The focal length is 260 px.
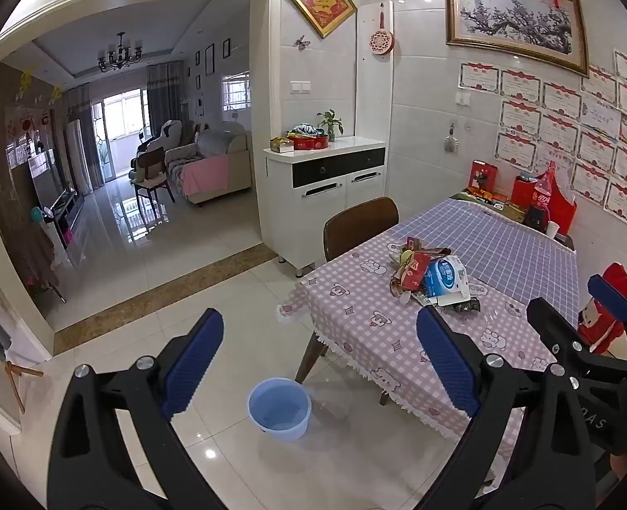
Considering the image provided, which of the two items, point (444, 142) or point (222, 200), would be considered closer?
point (444, 142)

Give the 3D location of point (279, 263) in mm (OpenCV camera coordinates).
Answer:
(-269, 65, 2032)

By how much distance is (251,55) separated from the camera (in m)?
1.351

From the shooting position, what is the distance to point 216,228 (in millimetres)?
2521

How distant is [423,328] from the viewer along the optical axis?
0.361 ft

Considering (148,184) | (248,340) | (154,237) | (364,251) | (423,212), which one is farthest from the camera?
(148,184)

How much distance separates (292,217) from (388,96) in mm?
1201

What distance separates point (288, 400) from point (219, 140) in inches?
128.13

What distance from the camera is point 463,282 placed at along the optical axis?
1.996 ft

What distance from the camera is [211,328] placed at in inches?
4.34

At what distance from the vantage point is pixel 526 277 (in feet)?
2.282

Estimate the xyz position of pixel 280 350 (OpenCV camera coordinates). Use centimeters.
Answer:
(-18.5, 53.2, 135.3)

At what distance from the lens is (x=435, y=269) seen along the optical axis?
0.669m

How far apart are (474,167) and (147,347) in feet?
7.641

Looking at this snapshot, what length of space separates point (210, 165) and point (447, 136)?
2468mm

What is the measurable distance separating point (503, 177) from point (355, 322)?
1418 mm

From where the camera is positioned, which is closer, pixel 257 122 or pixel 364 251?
pixel 364 251

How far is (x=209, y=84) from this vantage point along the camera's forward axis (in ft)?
10.953

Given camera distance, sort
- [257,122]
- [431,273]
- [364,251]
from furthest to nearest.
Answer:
[257,122], [364,251], [431,273]

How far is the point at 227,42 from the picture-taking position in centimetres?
251.5

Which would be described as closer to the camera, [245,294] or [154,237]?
[245,294]

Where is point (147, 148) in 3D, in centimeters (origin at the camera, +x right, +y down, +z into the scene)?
(-339.7, -208.0, 404.3)

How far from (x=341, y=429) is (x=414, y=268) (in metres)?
0.831
